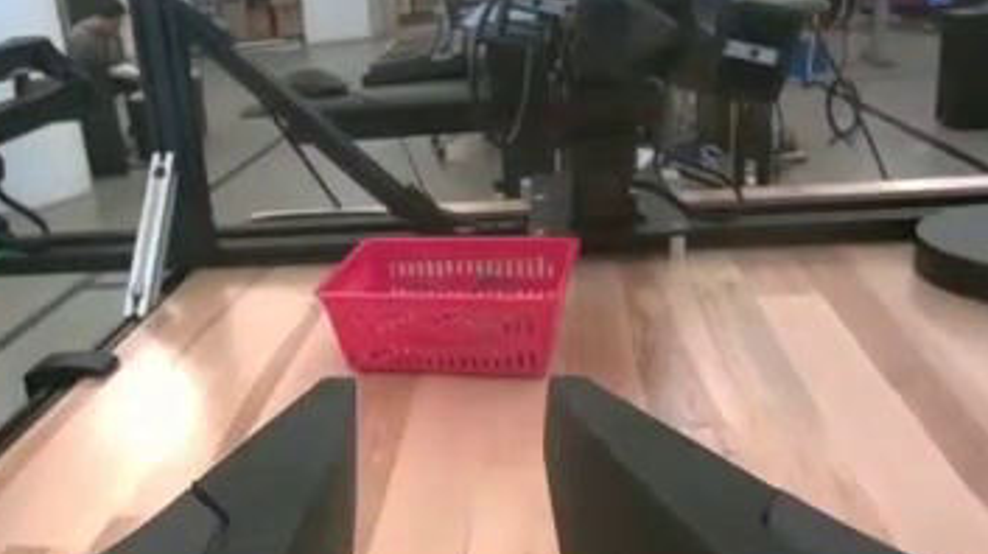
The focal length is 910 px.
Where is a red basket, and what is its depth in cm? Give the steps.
Location: (440, 303)
Endpoints: (326, 306), (561, 306)
Size in pixels = 561 - 326 = 235 px
Physical size ≈ 14.2 cm
Depth = focal length × physical size / size in pixels = 910 × 14.2 / 235 = 55.0 cm
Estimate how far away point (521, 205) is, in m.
0.87
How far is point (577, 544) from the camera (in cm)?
9.4
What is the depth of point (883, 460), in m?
0.43
